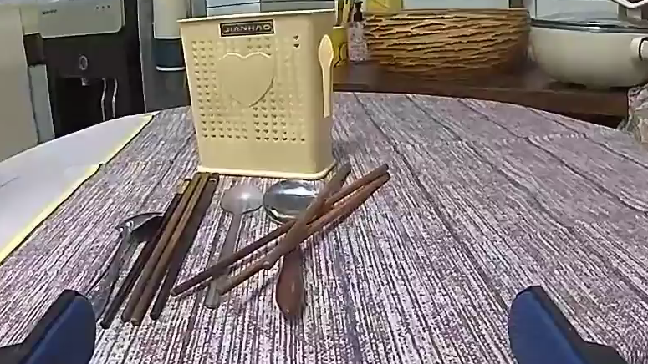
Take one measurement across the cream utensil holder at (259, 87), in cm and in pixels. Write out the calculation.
Physical size ≈ 13.6 cm
Edges: (191, 101), (329, 93)
Size in the image = sqrt((329 - 191)^2 + (101 - 93)^2) = 138 px
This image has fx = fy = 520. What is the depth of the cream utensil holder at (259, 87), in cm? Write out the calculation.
Depth = focal length * physical size / size in the image = 520 * 13.6 / 138 = 51.2 cm
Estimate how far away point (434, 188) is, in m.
0.438
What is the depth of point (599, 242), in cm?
30.5
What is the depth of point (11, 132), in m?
1.117
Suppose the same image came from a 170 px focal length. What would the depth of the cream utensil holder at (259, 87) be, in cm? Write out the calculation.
Depth = focal length * physical size / size in the image = 170 * 13.6 / 138 = 16.8 cm
